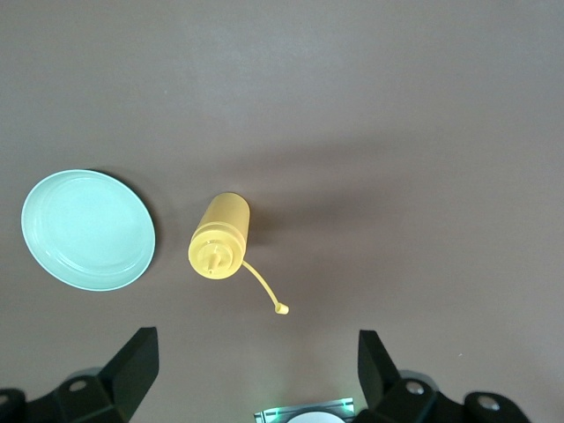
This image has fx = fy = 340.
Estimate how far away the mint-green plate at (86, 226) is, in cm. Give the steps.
Real size ≈ 19.6 cm
Edges: (22, 230), (153, 230)
Size in the image = 153 − 22 = 131 px
Depth = focal length × real size ÷ size in the image = 340 × 19.6 ÷ 131 = 50.9 cm
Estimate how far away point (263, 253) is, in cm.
56.1
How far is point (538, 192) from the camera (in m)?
0.539
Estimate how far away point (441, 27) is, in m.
0.460
